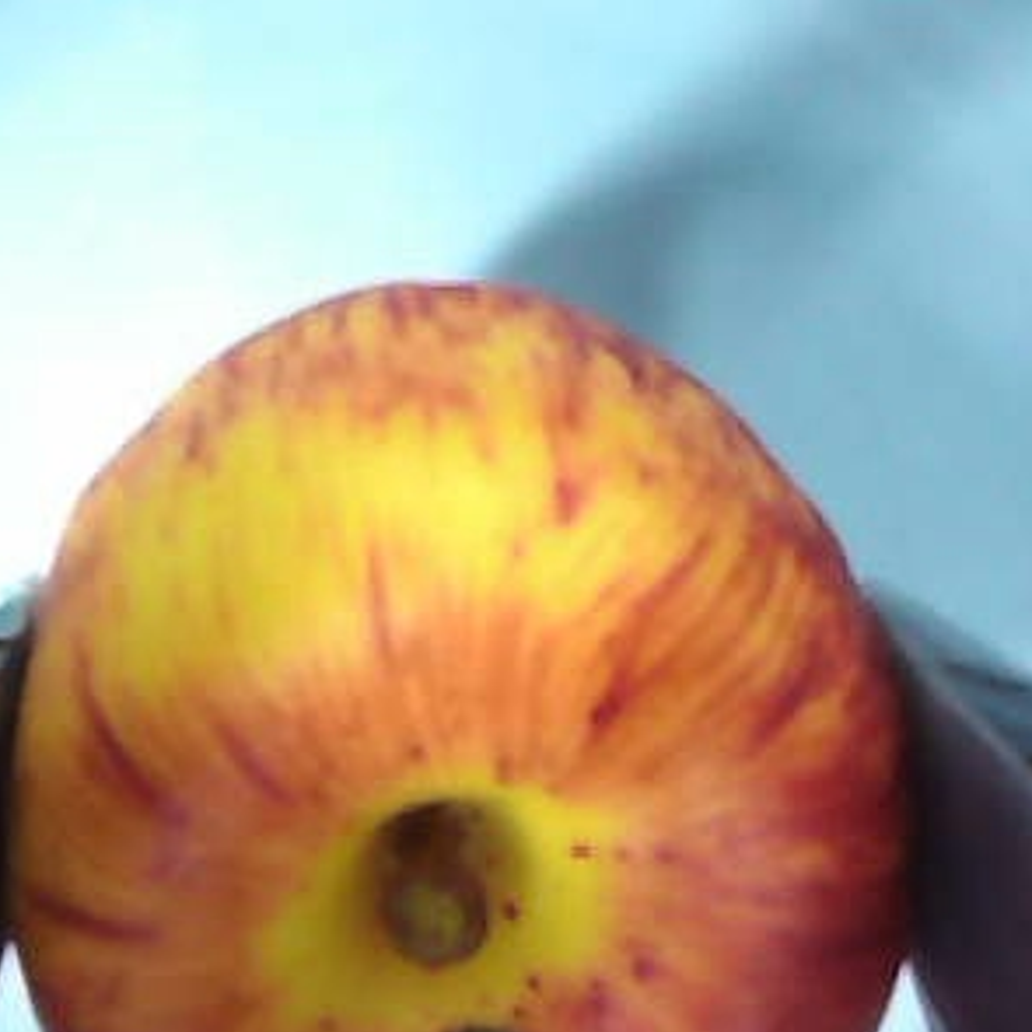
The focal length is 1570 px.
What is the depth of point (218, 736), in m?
0.096
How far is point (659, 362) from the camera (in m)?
0.113
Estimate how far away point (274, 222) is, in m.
0.187
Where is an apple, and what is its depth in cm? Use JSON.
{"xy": [456, 708], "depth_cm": 9.5}
